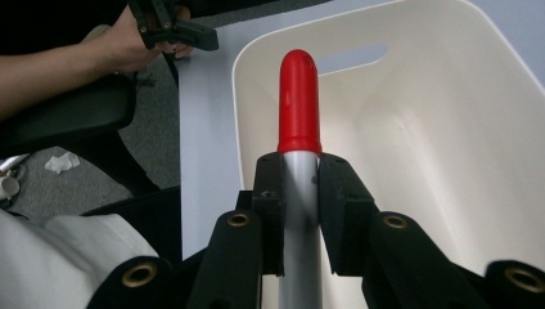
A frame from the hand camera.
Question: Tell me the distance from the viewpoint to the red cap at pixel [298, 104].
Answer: roughly 120 mm

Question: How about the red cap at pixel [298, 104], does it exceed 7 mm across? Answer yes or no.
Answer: yes

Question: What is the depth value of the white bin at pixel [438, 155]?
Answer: roughly 280 mm

